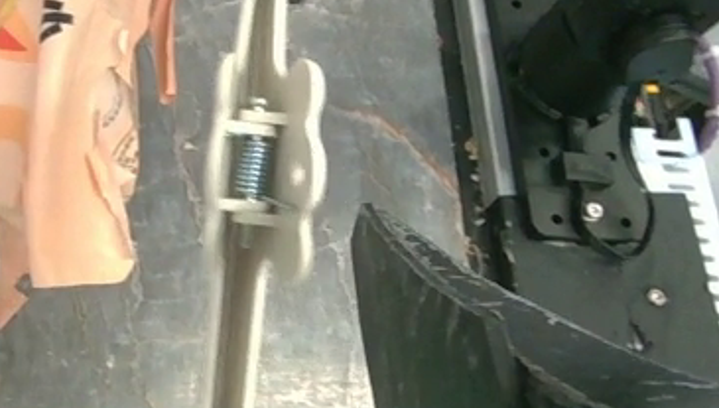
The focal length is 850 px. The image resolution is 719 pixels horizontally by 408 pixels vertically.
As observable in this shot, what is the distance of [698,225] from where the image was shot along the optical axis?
53.2 cm

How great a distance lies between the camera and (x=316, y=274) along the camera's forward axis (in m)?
0.455

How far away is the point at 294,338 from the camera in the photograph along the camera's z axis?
0.439 metres

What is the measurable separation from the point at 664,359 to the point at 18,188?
34.9 centimetres

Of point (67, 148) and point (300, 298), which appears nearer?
point (67, 148)

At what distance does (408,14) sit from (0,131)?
30.0 centimetres

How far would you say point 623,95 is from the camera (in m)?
0.505

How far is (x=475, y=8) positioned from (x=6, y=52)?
0.327 meters

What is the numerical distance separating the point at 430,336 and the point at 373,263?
0.030m

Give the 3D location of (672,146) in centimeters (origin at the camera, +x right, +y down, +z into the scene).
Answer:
(18.1, -3.6, 55.0)

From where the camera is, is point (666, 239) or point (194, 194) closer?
point (194, 194)

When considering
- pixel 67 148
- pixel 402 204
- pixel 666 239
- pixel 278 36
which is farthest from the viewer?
pixel 666 239

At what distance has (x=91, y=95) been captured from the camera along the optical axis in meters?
0.294

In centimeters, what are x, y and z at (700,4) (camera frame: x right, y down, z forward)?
(15.0, -9.1, 41.2)

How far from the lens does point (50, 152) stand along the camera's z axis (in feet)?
0.906

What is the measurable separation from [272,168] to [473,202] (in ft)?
1.153

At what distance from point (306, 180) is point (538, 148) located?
35.9cm

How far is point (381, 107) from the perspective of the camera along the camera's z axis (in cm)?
50.5

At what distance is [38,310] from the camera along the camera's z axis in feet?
1.328

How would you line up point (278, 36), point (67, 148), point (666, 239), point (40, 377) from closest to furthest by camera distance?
1. point (278, 36)
2. point (67, 148)
3. point (40, 377)
4. point (666, 239)

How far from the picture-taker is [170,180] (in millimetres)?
450

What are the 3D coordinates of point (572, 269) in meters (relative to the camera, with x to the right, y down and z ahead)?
(0.111, 0.034, 0.498)

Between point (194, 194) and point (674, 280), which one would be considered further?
point (674, 280)
